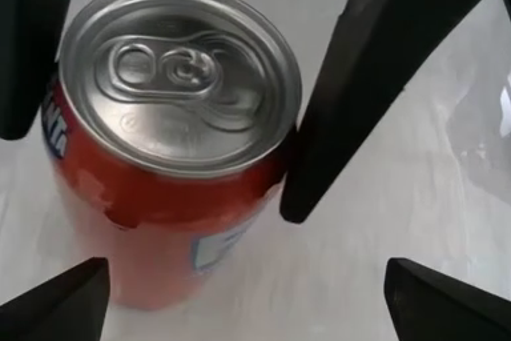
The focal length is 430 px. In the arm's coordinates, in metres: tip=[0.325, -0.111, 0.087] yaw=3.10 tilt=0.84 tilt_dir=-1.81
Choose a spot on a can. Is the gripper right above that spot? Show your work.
Can: at (176, 156)
Going straight down, the gripper lands at: (183, 337)
Gap right in the image ≈ -0.023 m
Gap up in the image ≈ 0.013 m
Image right, in the arm's axes = (cos(yaw), sin(yaw)) = (cos(3.10), sin(3.10)) = (-0.999, 0.042)
Image up, in the arm's axes = (-sin(yaw), cos(yaw)) = (-0.042, -0.999)
Move = gap right × image right + gap up × image up = -0.023 × (-0.999, 0.042) + 0.013 × (-0.042, -0.999) = (0.022, -0.014) m
New position = tip + move = (0.325, -0.111) + (0.022, -0.014) = (0.347, -0.125) m
Length of the move = √(0.022² + (-0.014)²) = 0.026 m
Lined up (within 0.02 m)? 0.026 ≥ 0.02, so no
